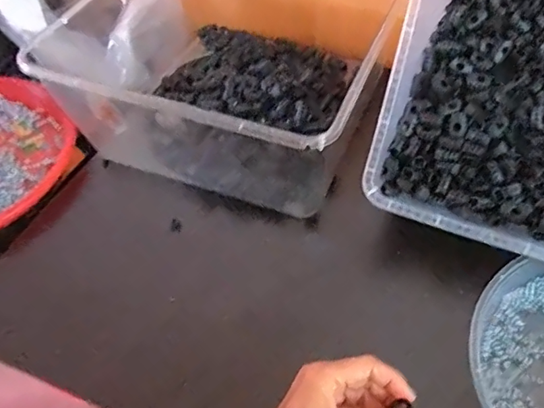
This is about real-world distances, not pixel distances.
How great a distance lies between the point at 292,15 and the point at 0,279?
44.5 centimetres

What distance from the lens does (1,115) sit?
0.63 m

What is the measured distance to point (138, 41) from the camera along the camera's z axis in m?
0.61

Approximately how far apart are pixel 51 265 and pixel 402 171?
1.136 ft

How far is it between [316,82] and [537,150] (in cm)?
26.2

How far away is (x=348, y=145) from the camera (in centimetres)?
50.9

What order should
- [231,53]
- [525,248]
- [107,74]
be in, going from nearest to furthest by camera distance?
[525,248] < [107,74] < [231,53]

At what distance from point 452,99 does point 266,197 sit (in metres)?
0.20

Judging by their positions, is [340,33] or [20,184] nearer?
[20,184]

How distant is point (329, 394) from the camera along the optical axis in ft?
1.12

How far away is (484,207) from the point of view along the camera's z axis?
420 mm

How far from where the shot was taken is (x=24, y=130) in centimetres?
61.6

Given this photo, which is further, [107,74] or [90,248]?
[107,74]

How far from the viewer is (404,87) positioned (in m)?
0.45

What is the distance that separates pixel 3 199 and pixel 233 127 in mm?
287

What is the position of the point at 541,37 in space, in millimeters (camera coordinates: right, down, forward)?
(250, -155, 439)

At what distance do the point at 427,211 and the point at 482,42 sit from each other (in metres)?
0.17

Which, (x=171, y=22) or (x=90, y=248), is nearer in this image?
(x=90, y=248)

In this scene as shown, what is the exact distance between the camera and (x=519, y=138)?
417 millimetres

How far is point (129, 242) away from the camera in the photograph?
520 mm

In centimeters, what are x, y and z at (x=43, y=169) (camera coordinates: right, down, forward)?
(-24.3, -3.7, 56.4)

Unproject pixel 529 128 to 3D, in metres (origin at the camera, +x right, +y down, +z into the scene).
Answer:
(0.224, -0.066, 0.415)

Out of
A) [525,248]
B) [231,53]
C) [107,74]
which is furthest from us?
[231,53]
